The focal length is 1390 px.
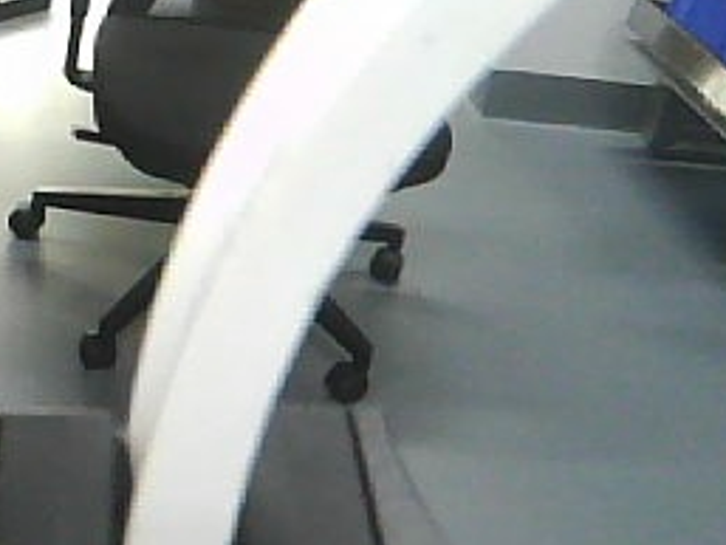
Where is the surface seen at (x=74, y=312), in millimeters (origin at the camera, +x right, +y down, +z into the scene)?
(-431, 63, 2086)

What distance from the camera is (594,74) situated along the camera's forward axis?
299.2 cm

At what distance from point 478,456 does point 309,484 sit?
1.940 m

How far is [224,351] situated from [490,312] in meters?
2.267

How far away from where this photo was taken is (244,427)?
87 mm

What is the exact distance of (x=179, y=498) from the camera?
0.088 metres

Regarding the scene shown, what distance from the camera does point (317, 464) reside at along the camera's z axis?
0.098 metres

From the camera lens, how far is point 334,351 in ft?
7.051

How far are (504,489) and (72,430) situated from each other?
1.899 meters

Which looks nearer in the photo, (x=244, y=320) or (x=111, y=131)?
(x=244, y=320)

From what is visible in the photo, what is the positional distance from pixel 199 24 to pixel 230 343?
2.081 m

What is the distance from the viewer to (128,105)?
179.5 centimetres

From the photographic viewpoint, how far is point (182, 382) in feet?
0.282

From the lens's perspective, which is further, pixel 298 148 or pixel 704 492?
pixel 704 492

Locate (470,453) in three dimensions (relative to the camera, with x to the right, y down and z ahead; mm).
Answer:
(142, 245, 2016)

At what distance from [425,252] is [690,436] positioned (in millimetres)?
534

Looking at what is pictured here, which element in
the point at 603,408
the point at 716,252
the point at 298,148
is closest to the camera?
the point at 298,148

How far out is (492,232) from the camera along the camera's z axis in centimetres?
257.7

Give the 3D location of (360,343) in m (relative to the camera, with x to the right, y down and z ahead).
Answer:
(-0.006, 0.099, 2.026)

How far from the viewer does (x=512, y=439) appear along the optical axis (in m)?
2.065

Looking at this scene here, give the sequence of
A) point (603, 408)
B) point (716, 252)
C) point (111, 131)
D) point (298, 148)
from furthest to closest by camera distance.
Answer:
1. point (716, 252)
2. point (603, 408)
3. point (111, 131)
4. point (298, 148)

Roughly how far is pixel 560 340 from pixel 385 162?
225.8 centimetres

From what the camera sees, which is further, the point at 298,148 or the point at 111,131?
the point at 111,131
